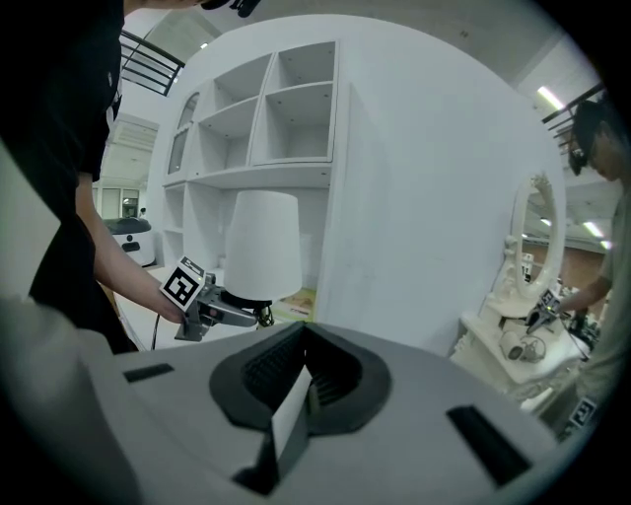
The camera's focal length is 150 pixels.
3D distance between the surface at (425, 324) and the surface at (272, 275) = 80 centimeters
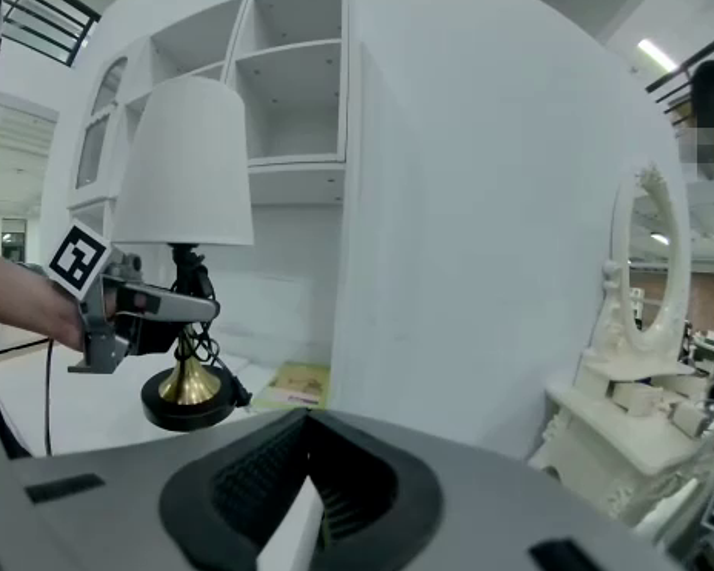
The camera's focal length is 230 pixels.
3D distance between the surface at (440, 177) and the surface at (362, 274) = 37 centimeters
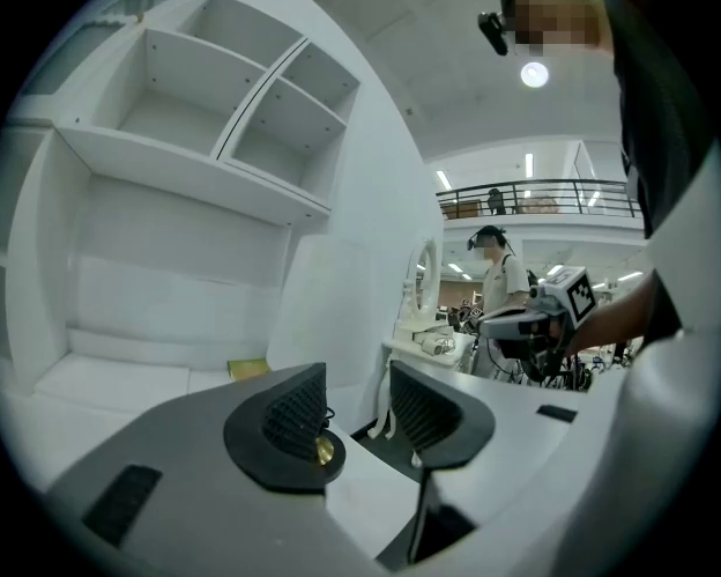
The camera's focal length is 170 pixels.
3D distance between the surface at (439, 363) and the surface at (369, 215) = 91 centimeters
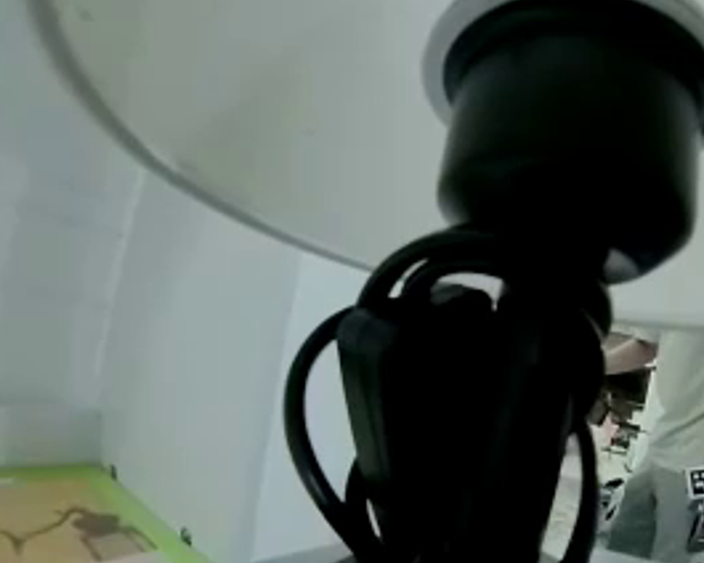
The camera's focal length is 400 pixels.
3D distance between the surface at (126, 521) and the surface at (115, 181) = 31 centimeters
